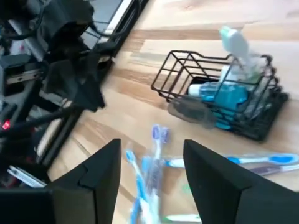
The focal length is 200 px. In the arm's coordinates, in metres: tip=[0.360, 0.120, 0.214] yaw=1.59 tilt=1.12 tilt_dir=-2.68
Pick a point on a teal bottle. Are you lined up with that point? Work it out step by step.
Teal bottle: at (226, 96)
Spot straight below the gripper: (261, 202)
Gap right in the picture ≈ 0.010 m (as if seen from straight overhead; perspective puts the point's pixel left of the landing spot)
Gap up in the picture ≈ 0.129 m
Picture right, in the arm's axes = (cos(yaw), sin(yaw)) = (cos(1.59), sin(1.59)) = (-0.019, 1.000)
Picture up, in the arm's axes = (-sin(yaw), cos(yaw)) = (-1.000, -0.019)
Move = gap right · picture right + gap up · picture up = 0.010 · (-0.019, 1.000) + 0.129 · (-1.000, -0.019) = (-0.129, 0.008) m
Goal = tip + move = (0.360, 0.120) + (-0.129, 0.008) = (0.231, 0.128) m
Length of the move = √((-0.129)² + 0.008²) = 0.129 m
Lined up (within 0.02 m)? 0.129 ≥ 0.02, so no
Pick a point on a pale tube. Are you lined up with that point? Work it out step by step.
Pale tube: at (236, 45)
Spot straight below the gripper: (261, 202)
Gap right in the picture ≈ 0.053 m (as if seen from straight overhead; perspective puts the point's pixel left of the landing spot)
Gap up in the picture ≈ 0.085 m
Picture right, in the arm's axes = (cos(yaw), sin(yaw)) = (cos(1.59), sin(1.59)) = (-0.019, 1.000)
Picture up, in the arm's axes = (-sin(yaw), cos(yaw)) = (-1.000, -0.019)
Move = gap right · picture right + gap up · picture up = 0.053 · (-0.019, 1.000) + 0.085 · (-1.000, -0.019) = (-0.086, 0.051) m
Goal = tip + move = (0.360, 0.120) + (-0.086, 0.051) = (0.274, 0.171) m
Length of the move = √((-0.086)² + 0.051²) = 0.100 m
Lined up (within 0.02 m)? 0.100 ≥ 0.02, so no
